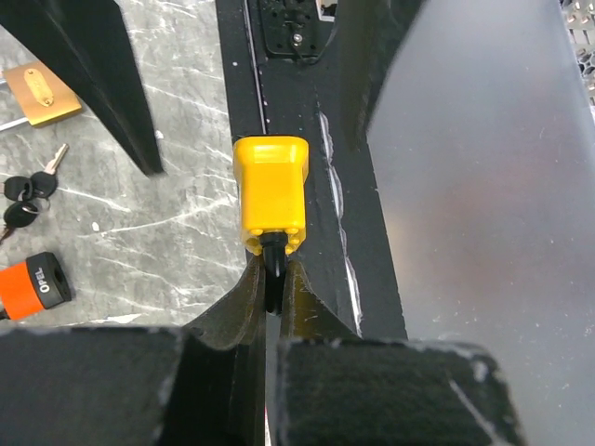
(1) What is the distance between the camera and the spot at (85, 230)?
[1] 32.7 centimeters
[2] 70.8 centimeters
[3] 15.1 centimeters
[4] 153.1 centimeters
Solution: 1
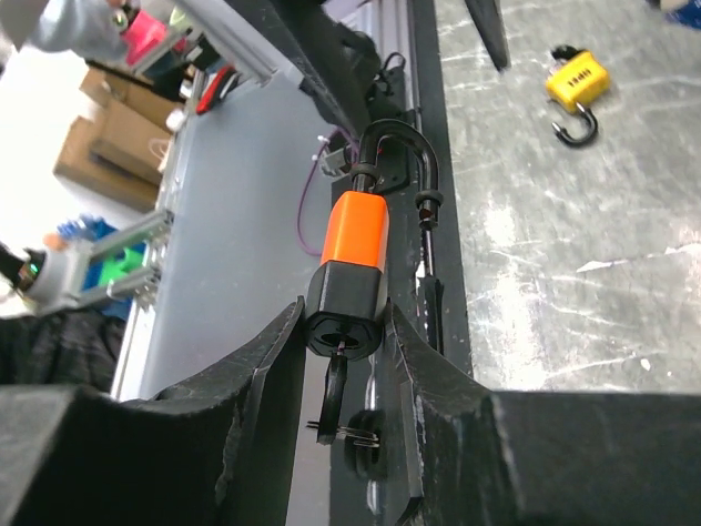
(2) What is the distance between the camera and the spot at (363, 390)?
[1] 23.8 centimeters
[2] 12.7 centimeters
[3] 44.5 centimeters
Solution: 3
